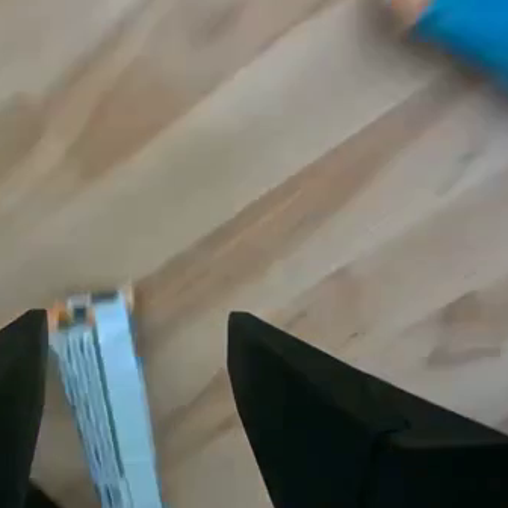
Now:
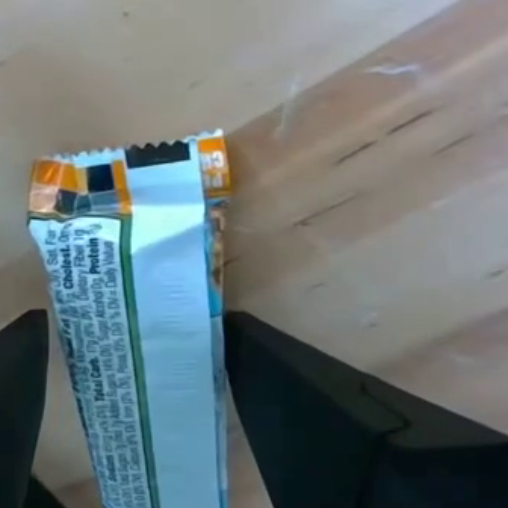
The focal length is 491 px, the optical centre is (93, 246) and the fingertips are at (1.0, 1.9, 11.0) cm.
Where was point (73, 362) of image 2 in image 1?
[74, 404]
